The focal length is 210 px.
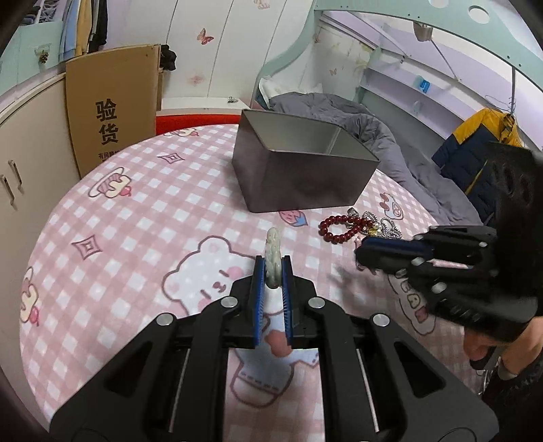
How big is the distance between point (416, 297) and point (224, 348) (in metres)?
0.205

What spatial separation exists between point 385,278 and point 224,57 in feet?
5.508

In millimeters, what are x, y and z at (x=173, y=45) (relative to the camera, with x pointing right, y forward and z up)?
(-696, 1001, 1150)

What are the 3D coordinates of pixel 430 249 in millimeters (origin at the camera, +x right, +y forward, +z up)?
(122, 127, -31)

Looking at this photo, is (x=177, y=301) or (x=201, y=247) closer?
(x=177, y=301)

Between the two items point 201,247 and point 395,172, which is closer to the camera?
point 201,247

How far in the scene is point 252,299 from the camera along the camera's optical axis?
0.083 meters

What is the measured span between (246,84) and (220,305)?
176.8 centimetres

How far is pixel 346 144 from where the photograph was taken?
259mm

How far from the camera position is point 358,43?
4.784 feet

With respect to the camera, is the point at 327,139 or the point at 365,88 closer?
the point at 327,139

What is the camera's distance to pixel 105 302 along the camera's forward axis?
3.81 inches

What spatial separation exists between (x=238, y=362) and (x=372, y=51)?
99.82 inches

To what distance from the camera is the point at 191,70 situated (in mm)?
1209

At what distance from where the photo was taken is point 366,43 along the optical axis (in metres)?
1.457

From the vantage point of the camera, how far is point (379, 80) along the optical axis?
165.0 cm

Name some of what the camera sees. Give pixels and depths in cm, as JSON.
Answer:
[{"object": "pale jade pendant", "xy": [273, 252], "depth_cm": 12.9}, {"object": "grey metal box", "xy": [302, 170], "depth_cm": 17.8}, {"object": "cardboard carton", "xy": [112, 105], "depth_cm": 61.6}, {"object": "bed", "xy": [390, 136], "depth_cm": 94.1}]

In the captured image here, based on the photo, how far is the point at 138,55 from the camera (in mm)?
522
